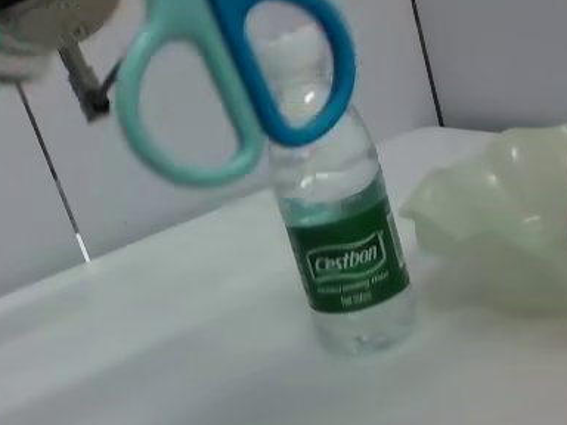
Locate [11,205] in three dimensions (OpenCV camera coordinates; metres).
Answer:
(-0.258, -0.007, 0.839)

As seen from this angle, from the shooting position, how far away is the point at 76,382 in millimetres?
584

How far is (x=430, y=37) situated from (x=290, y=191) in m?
0.512

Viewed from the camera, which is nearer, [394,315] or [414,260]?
[394,315]

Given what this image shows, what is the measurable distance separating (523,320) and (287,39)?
0.196 metres

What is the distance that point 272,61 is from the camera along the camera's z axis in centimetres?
46.8

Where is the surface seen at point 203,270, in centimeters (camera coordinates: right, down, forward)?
(-6.6, 4.8, 72.9)

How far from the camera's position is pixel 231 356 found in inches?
21.85

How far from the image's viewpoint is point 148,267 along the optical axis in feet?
2.562

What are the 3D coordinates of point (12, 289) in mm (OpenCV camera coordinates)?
(-263, 75, 853)

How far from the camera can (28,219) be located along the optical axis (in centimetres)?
84.7

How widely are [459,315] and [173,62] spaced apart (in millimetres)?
457

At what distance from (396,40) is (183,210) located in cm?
28.1

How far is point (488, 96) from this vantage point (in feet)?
2.925

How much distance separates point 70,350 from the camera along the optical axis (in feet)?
2.119

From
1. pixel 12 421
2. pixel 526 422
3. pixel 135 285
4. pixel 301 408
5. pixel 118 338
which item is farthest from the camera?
pixel 135 285

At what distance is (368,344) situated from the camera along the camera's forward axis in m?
0.500

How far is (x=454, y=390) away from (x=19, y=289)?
51.2cm

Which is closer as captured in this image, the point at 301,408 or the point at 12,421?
the point at 301,408

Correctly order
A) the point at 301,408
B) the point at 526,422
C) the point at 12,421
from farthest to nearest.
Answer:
the point at 12,421 → the point at 301,408 → the point at 526,422

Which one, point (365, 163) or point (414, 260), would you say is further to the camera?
point (414, 260)

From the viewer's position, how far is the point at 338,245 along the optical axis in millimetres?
480

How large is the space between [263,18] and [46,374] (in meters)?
0.436
